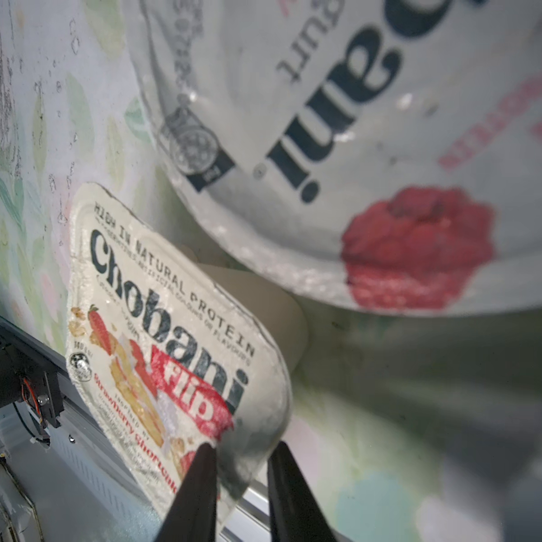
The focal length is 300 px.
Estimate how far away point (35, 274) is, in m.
0.289
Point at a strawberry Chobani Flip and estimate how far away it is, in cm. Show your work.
Location: (177, 369)
Edges: (71, 211), (251, 479)
Size in the image = √((251 − 71)² + (479 − 211)²) = 323 px
Actual size ≈ 10.5 cm
Depth = focal length × actual size ÷ size in the image = 300 × 10.5 ÷ 323 = 9.8 cm
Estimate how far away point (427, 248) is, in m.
0.040
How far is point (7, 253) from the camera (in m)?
0.334
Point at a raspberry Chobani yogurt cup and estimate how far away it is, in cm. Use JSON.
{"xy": [415, 155], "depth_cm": 4.2}
